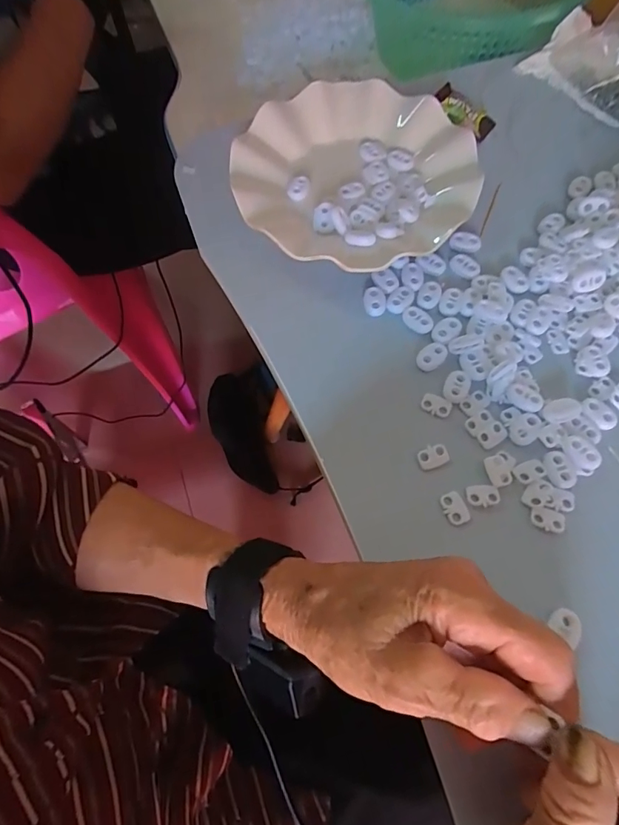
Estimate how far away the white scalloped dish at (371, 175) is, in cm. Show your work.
Edge pixels: (230, 175), (484, 175)
Real size ~ 18.9 cm
Size in the image = 484 - 230 = 254 px
Focal length ~ 470 px
Depth = focal length * real size / size in the image = 470 * 18.9 / 254 = 35.0 cm
